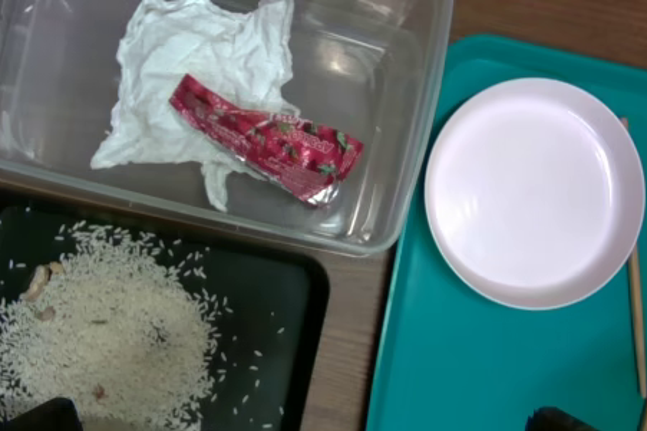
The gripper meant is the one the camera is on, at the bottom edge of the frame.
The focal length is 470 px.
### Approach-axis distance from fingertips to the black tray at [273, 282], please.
Something like 10.2in.

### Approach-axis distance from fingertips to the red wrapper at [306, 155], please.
Something like 10.5in.

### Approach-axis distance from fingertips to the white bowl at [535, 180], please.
Something like 12.2in.

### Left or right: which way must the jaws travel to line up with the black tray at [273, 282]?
Left.

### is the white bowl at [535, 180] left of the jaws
no

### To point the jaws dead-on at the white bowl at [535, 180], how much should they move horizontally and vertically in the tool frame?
Move 7.6in to the right and 1.5in down.

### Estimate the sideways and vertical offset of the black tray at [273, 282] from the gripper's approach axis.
You'd move 1.0in to the left and 4.3in down.

